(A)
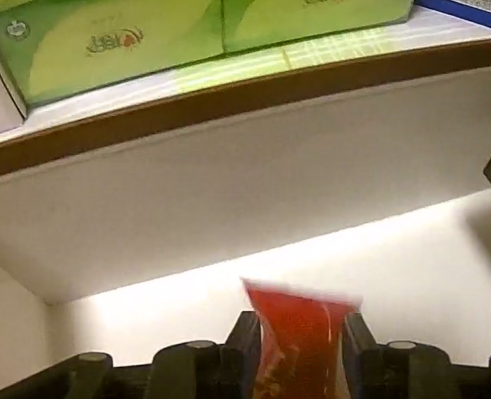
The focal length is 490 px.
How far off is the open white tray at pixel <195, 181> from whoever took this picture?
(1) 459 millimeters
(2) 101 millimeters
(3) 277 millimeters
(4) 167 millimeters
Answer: (4) 167 millimeters
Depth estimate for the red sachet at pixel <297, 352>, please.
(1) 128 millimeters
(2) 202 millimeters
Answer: (2) 202 millimeters
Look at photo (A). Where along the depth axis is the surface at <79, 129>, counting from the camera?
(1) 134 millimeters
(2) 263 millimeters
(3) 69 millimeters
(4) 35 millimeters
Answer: (1) 134 millimeters
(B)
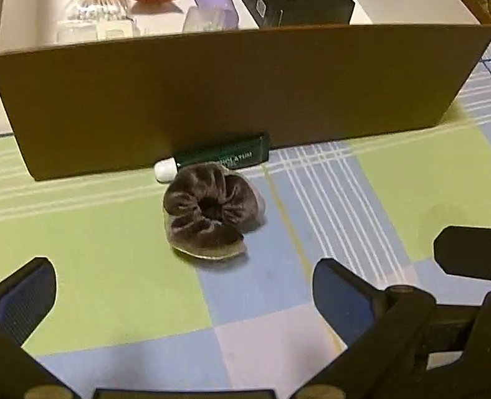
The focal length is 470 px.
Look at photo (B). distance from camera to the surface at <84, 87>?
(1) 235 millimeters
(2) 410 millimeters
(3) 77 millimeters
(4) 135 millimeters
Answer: (1) 235 millimeters
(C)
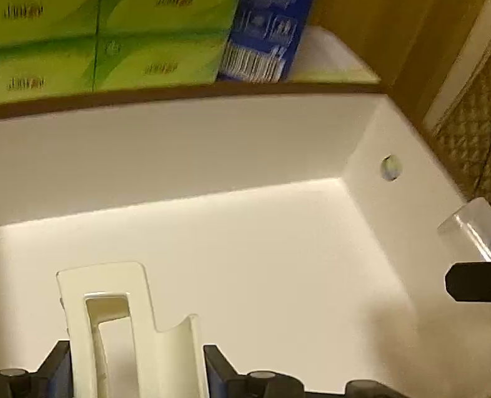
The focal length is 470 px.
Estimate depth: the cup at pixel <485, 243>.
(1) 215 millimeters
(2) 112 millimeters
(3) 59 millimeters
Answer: (1) 215 millimeters
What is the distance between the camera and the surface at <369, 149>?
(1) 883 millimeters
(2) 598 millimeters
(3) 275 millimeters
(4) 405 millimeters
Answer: (4) 405 millimeters
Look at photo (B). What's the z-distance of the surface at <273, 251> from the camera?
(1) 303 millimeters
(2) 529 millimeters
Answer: (1) 303 millimeters
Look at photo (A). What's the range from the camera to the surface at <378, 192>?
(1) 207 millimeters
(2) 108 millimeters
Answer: (1) 207 millimeters
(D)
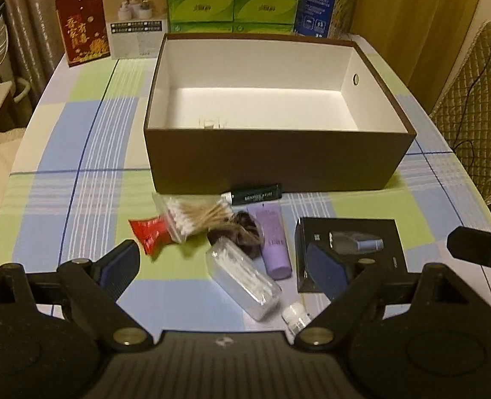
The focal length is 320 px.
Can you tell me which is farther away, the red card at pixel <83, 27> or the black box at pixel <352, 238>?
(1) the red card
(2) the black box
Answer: (1) the red card
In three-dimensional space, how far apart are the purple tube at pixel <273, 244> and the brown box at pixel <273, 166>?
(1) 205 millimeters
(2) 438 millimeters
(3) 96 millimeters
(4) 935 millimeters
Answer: (3) 96 millimeters
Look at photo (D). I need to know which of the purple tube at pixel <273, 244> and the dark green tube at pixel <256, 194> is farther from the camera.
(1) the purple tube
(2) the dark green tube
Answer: (2) the dark green tube
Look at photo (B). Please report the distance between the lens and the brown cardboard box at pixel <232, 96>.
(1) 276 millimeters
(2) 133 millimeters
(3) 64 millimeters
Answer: (1) 276 millimeters
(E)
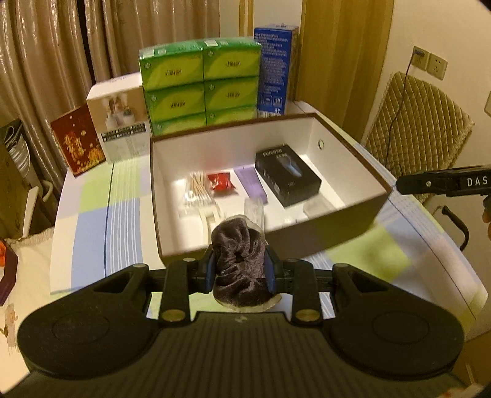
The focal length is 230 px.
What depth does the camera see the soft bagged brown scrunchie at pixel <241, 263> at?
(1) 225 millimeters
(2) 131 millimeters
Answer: (2) 131 millimeters
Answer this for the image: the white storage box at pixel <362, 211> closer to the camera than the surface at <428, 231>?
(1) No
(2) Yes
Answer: (2) Yes
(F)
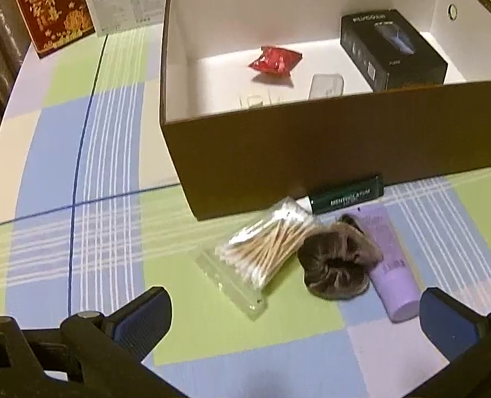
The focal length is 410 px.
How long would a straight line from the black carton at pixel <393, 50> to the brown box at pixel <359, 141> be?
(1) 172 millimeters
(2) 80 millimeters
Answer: (1) 172 millimeters
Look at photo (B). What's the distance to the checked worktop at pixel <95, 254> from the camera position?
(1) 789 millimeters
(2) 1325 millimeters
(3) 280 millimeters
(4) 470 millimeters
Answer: (3) 280 millimeters
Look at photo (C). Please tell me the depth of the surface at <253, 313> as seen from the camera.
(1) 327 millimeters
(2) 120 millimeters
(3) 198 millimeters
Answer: (1) 327 millimeters
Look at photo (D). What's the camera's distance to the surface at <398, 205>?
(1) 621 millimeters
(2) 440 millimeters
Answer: (2) 440 millimeters
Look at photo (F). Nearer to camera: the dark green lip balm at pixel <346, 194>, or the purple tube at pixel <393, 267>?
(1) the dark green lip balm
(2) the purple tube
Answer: (2) the purple tube
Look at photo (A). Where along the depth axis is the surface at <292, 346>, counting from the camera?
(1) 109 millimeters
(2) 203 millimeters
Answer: (2) 203 millimeters
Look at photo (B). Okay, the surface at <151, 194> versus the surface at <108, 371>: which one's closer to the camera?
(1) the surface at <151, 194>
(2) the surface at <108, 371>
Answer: (2) the surface at <108, 371>
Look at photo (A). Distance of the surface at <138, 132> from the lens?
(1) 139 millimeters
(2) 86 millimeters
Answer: (1) 139 millimeters
